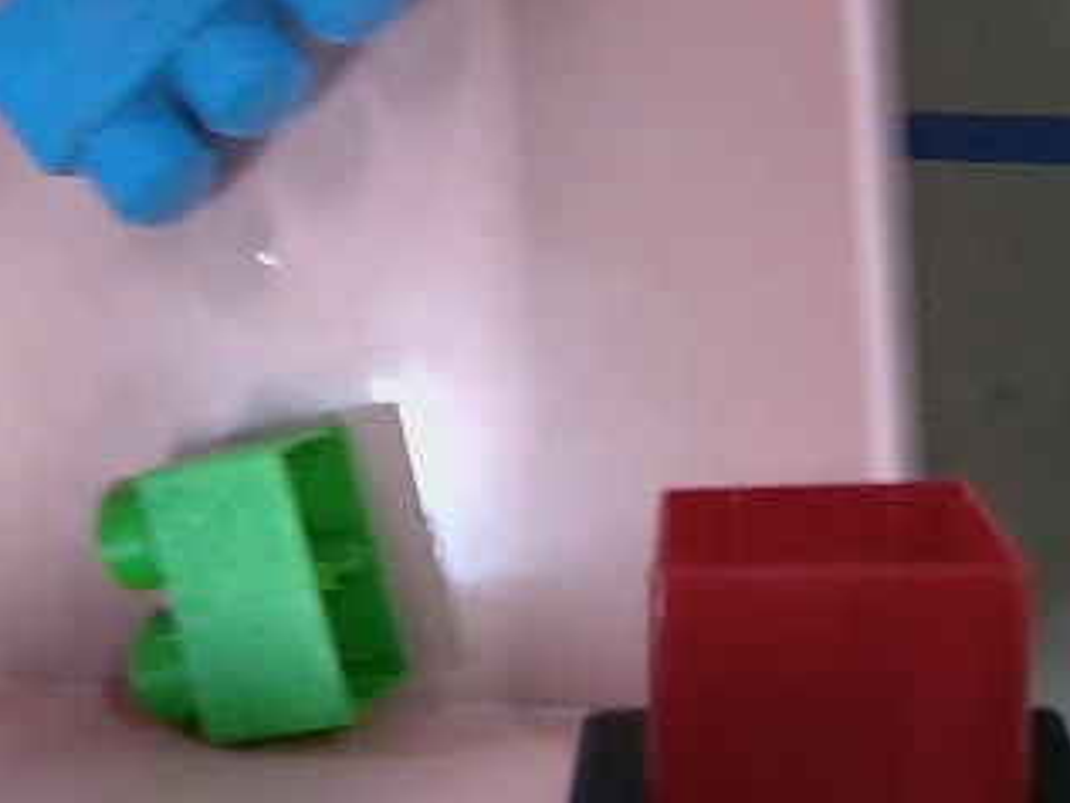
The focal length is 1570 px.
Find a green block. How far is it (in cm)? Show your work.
Position in the image: (279, 642)
Opposite edges: (215, 456), (284, 732)
Size in the image = √((284 − 215)² + (732 − 456)²) = 284 px
Physical size ≈ 6.2 cm
Depth = focal length × physical size / size in the image = 1570 × 6.2 / 284 = 34.3 cm
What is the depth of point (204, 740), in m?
0.354
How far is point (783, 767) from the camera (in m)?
0.133
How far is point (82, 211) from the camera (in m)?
0.388
